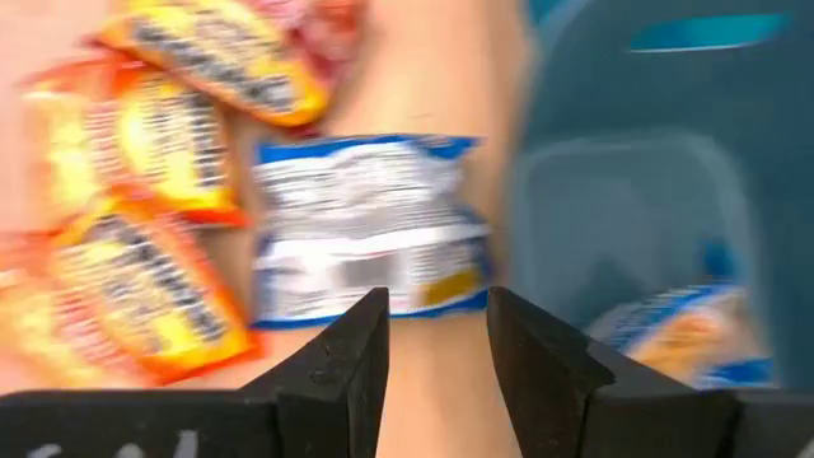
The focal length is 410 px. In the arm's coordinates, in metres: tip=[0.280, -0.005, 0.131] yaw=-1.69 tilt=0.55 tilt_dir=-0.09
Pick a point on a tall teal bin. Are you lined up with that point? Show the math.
Tall teal bin: pixel (663, 169)
Spot straight below the gripper: (429, 306)
Error right in the image ≈ 0.150 m
Error up in the image ≈ 0.086 m
Image right, in the arm's axes = (cos(yaw), sin(yaw)) = (cos(-1.69), sin(-1.69)) = (-0.119, -0.993)
Image up, in the arm's axes = (-sin(yaw), cos(yaw)) = (0.993, -0.119)
Move = error right × image right + error up × image up = 0.150 × (-0.119, -0.993) + 0.086 × (0.993, -0.119) = (0.068, -0.159) m
New position = tip + move = (0.280, -0.005) + (0.068, -0.159) = (0.348, -0.164) m
Distance to move = √(0.068² + (-0.159)²) = 0.173 m
Lined up (within 0.02 m)? 0.173 ≥ 0.02, so no
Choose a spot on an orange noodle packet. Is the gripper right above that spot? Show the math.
Orange noodle packet: pixel (129, 256)
Spot straight below the gripper: (429, 306)
Error right in the image ≈ -0.144 m
Error up in the image ≈ 0.022 m
Image right, in the arm's axes = (cos(yaw), sin(yaw)) = (cos(-1.69), sin(-1.69)) = (-0.119, -0.993)
Image up, in the arm's axes = (-sin(yaw), cos(yaw)) = (0.993, -0.119)
Move = error right × image right + error up × image up = -0.144 × (-0.119, -0.993) + 0.022 × (0.993, -0.119) = (0.039, 0.140) m
New position = tip + move = (0.280, -0.005) + (0.039, 0.140) = (0.319, 0.135) m
Distance to move = √(0.039² + 0.140²) = 0.145 m
Lined up (within 0.02 m)? 0.145 ≥ 0.02, so no
